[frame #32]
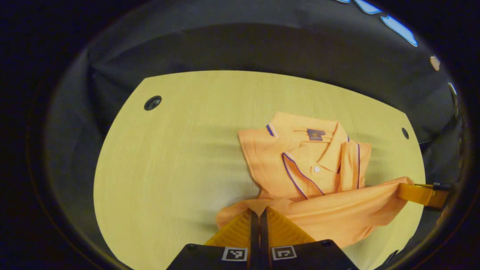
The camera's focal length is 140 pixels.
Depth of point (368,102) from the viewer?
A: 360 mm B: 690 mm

A: 360 mm

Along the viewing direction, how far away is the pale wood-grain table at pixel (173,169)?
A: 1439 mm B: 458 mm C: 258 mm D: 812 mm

C: 258 mm

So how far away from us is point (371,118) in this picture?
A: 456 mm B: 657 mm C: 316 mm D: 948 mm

C: 316 mm

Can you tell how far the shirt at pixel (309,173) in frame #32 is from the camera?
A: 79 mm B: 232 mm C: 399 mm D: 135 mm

B: 232 mm

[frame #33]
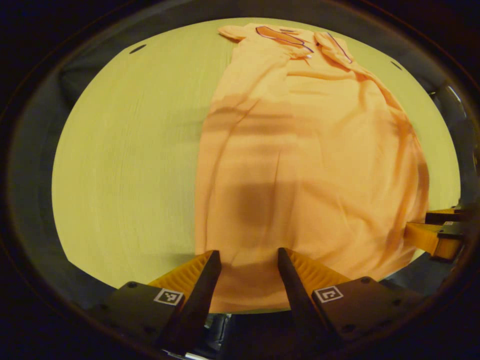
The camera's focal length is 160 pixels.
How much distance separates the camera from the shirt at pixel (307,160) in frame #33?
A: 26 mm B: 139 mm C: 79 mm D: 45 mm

B: 139 mm

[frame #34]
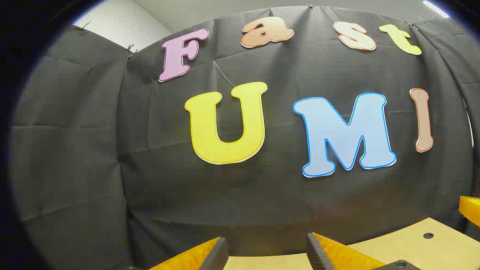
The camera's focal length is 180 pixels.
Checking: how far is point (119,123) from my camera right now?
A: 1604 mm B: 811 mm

B: 811 mm

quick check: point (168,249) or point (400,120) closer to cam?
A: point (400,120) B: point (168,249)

A: point (400,120)

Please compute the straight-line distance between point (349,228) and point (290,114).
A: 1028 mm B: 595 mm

B: 595 mm

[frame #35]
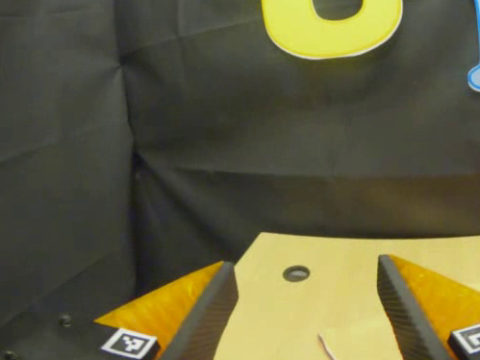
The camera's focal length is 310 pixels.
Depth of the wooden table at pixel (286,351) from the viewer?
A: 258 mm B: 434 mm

B: 434 mm

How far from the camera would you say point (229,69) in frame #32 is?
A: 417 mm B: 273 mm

A: 417 mm

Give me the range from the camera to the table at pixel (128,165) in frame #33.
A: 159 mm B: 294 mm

A: 159 mm

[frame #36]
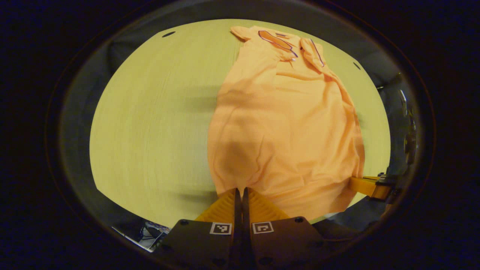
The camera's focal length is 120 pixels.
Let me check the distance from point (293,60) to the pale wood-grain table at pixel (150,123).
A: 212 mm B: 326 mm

B: 326 mm

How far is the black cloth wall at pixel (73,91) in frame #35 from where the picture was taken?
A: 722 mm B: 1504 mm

A: 722 mm

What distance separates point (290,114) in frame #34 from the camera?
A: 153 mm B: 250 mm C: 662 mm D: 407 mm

C: 662 mm

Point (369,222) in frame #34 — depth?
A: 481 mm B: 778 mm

A: 481 mm

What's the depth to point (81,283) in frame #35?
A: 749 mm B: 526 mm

A: 749 mm

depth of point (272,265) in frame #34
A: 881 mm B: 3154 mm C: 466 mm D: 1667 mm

C: 466 mm

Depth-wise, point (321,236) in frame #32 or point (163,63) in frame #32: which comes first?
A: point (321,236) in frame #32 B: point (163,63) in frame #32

A: point (321,236) in frame #32

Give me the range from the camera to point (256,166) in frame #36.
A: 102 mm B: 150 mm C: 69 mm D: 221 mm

B: 150 mm

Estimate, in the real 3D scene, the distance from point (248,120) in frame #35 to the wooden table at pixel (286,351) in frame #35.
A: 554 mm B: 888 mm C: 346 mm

A: 554 mm

